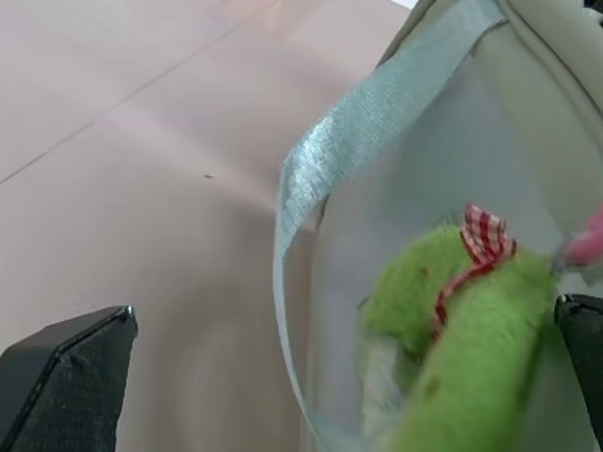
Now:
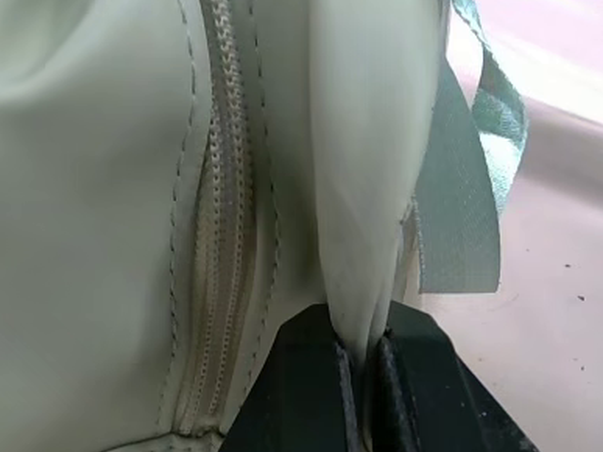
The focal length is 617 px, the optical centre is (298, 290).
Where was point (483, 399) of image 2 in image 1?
on the gripper
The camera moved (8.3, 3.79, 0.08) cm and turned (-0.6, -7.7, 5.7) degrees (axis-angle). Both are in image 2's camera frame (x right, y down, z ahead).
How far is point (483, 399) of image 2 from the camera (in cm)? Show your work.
Same point in image 1: it moves with the camera, so can't triangulate
Depth ≈ 6.9 cm
